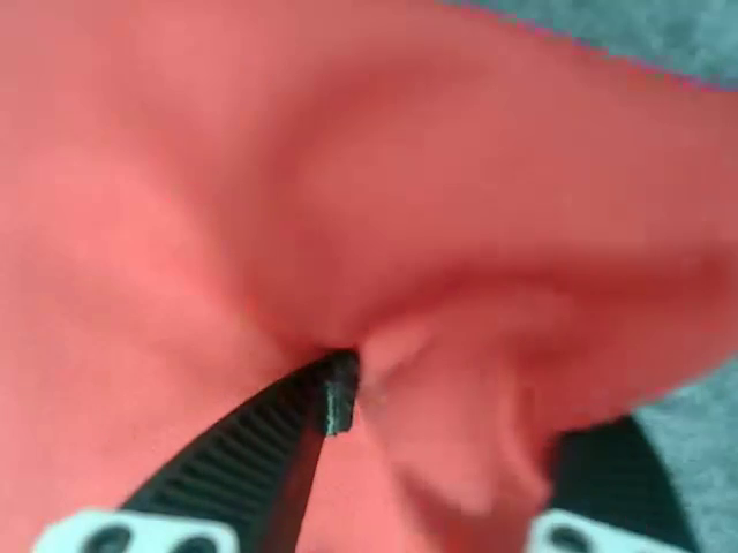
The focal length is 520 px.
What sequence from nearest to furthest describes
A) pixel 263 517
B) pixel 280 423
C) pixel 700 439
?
pixel 263 517, pixel 280 423, pixel 700 439

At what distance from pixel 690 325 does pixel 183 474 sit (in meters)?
0.104

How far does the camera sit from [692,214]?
10.3 centimetres

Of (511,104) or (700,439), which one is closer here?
(511,104)

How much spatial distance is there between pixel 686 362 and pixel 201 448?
3.97 inches

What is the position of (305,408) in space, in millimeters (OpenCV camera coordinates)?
(-15, 27, 107)

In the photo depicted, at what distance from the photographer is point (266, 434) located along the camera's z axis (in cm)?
9.9

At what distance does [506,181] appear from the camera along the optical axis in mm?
105

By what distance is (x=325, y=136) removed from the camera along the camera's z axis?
10.6cm

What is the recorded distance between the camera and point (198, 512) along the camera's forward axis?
8.0cm

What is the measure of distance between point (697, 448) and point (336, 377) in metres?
0.087

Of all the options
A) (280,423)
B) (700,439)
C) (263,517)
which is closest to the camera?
(263,517)

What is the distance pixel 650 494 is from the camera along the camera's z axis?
8.6cm

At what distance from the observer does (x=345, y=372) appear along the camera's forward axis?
122 millimetres

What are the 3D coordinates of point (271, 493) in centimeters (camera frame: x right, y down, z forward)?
(-1.8, 3.6, 8.6)

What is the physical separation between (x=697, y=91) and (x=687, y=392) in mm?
64

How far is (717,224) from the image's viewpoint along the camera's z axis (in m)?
0.103

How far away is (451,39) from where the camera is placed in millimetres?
96

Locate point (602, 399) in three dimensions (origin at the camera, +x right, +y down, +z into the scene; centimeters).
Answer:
(4.8, 2.6, 11.2)

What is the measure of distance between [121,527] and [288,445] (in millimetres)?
31

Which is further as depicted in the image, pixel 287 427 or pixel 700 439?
pixel 700 439
